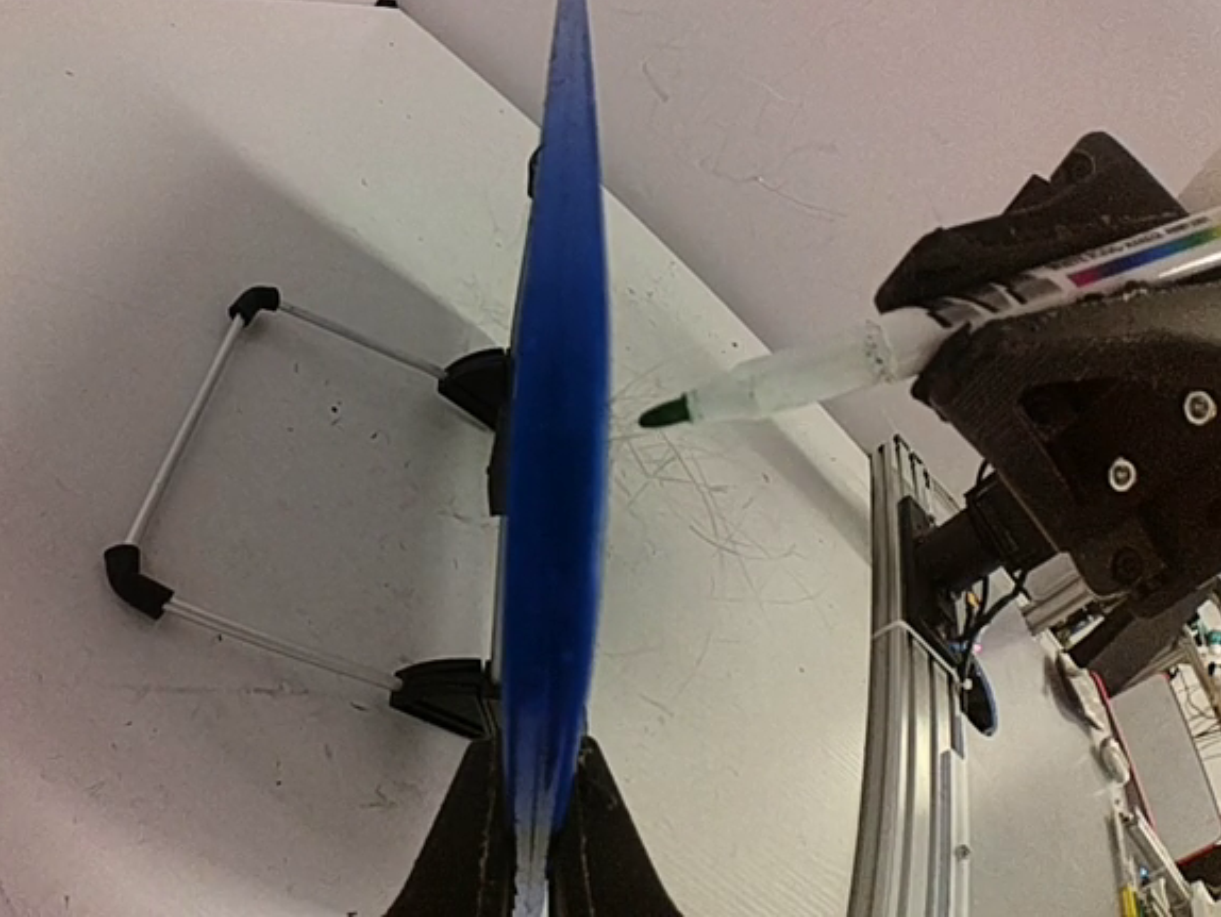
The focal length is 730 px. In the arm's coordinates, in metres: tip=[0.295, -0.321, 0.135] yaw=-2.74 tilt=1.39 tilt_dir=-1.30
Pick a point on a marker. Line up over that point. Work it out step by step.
Marker: at (890, 347)
Where the gripper would land: (265, 884)
Offset right in the picture: about 0.012 m
Offset up in the picture: about 0.034 m
Picture right, in the arm's axes = (cos(yaw), sin(yaw)) = (cos(-2.74), sin(-2.74)) = (-0.920, -0.391)
Picture up, in the arm's axes = (-sin(yaw), cos(yaw)) = (0.391, -0.920)
Move = offset right * picture right + offset up * picture up = 0.012 * (-0.920, -0.391) + 0.034 * (0.391, -0.920) = (0.002, -0.036) m
New position = tip + move = (0.295, -0.321) + (0.002, -0.036) = (0.297, -0.357) m
Distance to move = sqrt(0.002^2 + (-0.036)^2) = 0.036 m
Already lined up (within 0.02 m)? 0.036 >= 0.02, so no
